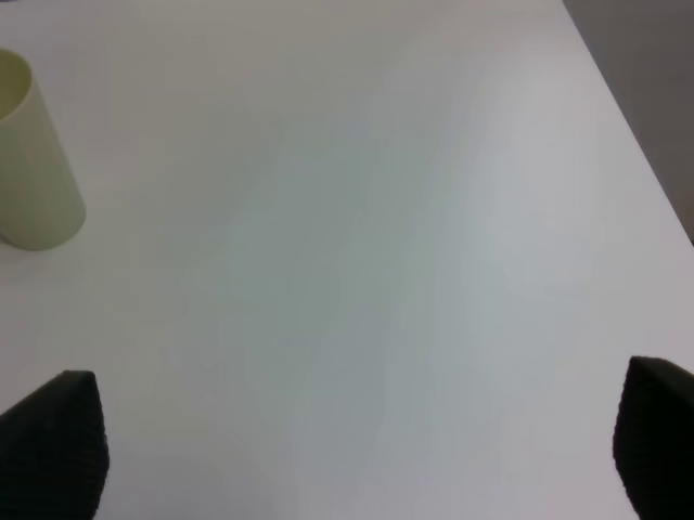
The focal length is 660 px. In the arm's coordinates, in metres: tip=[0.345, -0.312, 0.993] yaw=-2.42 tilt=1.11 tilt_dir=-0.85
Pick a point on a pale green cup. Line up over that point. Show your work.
Pale green cup: pixel (33, 173)
Where the gripper would land: below the image
Error right in the image ≈ -0.175 m
Error up in the image ≈ 0.238 m
Image right, in the arm's axes = (cos(yaw), sin(yaw)) = (cos(-2.42), sin(-2.42)) = (-0.751, -0.661)
Image up, in the arm's axes = (-sin(yaw), cos(yaw)) = (0.661, -0.751)
Move = error right × image right + error up × image up = -0.175 × (-0.751, -0.661) + 0.238 × (0.661, -0.751) = (0.289, -0.063) m
New position = tip + move = (0.345, -0.312) + (0.289, -0.063) = (0.634, -0.375) m
Distance to move = √(0.289² + (-0.063)²) = 0.296 m
Lined up to begin with (within 0.02 m)? 0.296 ≥ 0.02, so no
